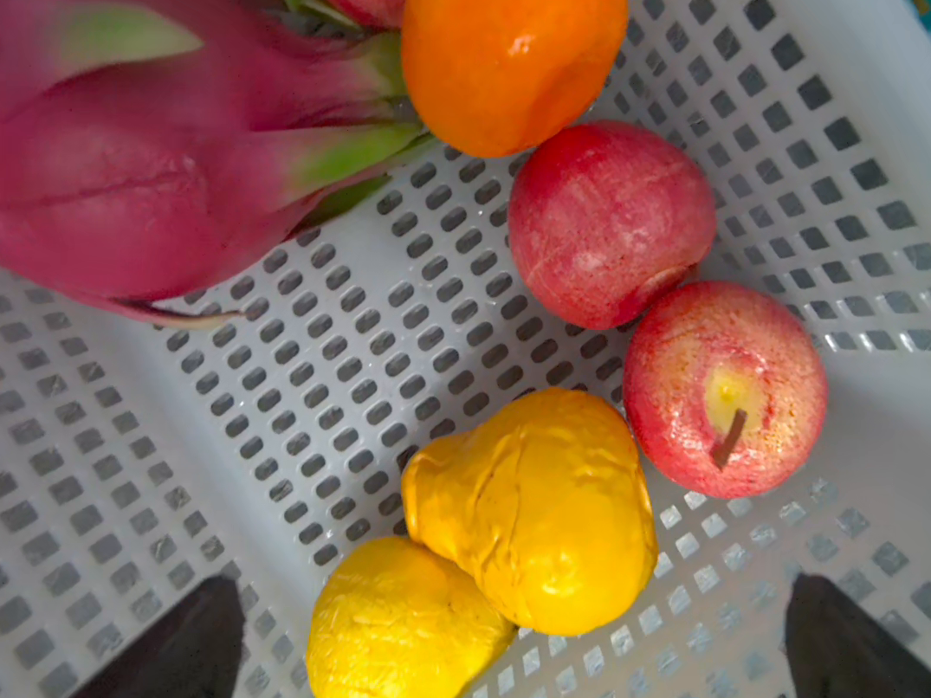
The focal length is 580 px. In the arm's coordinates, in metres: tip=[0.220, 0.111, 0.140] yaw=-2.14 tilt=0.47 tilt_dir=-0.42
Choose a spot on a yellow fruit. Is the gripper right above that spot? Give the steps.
Yellow fruit: at (525, 495)
Spot straight below the gripper: (522, 482)
Error right in the picture ≈ 0.001 m
Error up in the picture ≈ -0.003 m
Picture right, in the arm's axes = (cos(yaw), sin(yaw)) = (cos(-2.14), sin(-2.14)) = (-0.539, -0.842)
Picture up, in the arm's axes = (-sin(yaw), cos(yaw)) = (0.842, -0.539)
Move = error right * picture right + error up * picture up = 0.001 * (-0.539, -0.842) + (-0.003) * (0.842, -0.539) = (-0.003, 0.001) m
Target = tip + move = (0.220, 0.111) + (-0.003, 0.001) = (0.217, 0.112) m
Distance to move = sqrt((-0.003)^2 + 0.001^2) = 0.003 m
Lined up (within 0.02 m)? 0.003 < 0.02, so yes
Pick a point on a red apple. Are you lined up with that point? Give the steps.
Red apple: at (727, 384)
Spot straight below the gripper: (522, 482)
Error right in the picture ≈ 0.056 m
Error up in the picture ≈ 0.022 m
Picture right, in the arm's axes = (cos(yaw), sin(yaw)) = (cos(-2.14), sin(-2.14)) = (-0.539, -0.842)
Picture up, in the arm's axes = (-sin(yaw), cos(yaw)) = (0.842, -0.539)
Move = error right * picture right + error up * picture up = 0.056 * (-0.539, -0.842) + 0.022 * (0.842, -0.539) = (-0.012, -0.059) m
Target = tip + move = (0.220, 0.111) + (-0.012, -0.059) = (0.208, 0.052) m
Distance to move = sqrt((-0.012)^2 + (-0.059)^2) = 0.060 m
Lined up (within 0.02 m)? 0.060 >= 0.02, so no
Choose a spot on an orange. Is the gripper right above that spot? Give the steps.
Orange: at (513, 22)
Spot straight below the gripper: (522, 482)
Error right in the picture ≈ -0.001 m
Error up in the picture ≈ 0.103 m
Picture right, in the arm's axes = (cos(yaw), sin(yaw)) = (cos(-2.14), sin(-2.14)) = (-0.539, -0.842)
Picture up, in the arm's axes = (-sin(yaw), cos(yaw)) = (0.842, -0.539)
Move = error right * picture right + error up * picture up = -0.001 * (-0.539, -0.842) + 0.103 * (0.842, -0.539) = (0.087, -0.055) m
Target = tip + move = (0.220, 0.111) + (0.087, -0.055) = (0.307, 0.056) m
Distance to move = sqrt(0.087^2 + (-0.055)^2) = 0.103 m
Lined up (within 0.02 m)? 0.103 >= 0.02, so no
